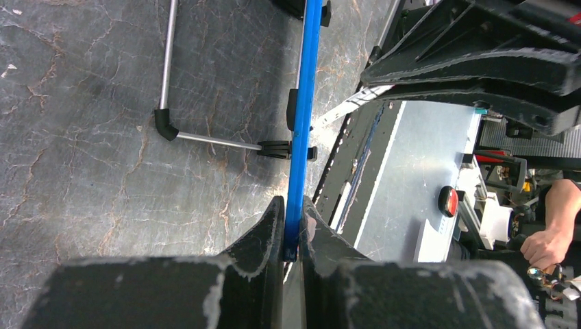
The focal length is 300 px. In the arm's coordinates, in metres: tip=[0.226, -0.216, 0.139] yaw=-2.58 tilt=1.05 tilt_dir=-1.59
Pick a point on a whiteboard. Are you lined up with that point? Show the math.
Whiteboard: pixel (305, 68)
Spot straight below the gripper: (180, 179)
Error right in the picture ~ -0.021 m, after correcting for the viewing angle (in raw pixels, the point is right of the landing spot)
Error up in the picture ~ 0.057 m
Picture right, in the arm's axes = (cos(yaw), sin(yaw)) = (cos(-2.58), sin(-2.58)) = (-0.846, -0.533)
Picture up, in the arm's axes = (-sin(yaw), cos(yaw)) = (0.533, -0.846)
Move = error right * picture right + error up * picture up = -0.021 * (-0.846, -0.533) + 0.057 * (0.533, -0.846) = (0.048, -0.037) m
Target = tip + move = (0.226, -0.216) + (0.048, -0.037) = (0.274, -0.253) m
Length of the move = sqrt(0.048**2 + (-0.037)**2) = 0.061 m
Lined up (within 0.02 m)? 0.061 >= 0.02, so no
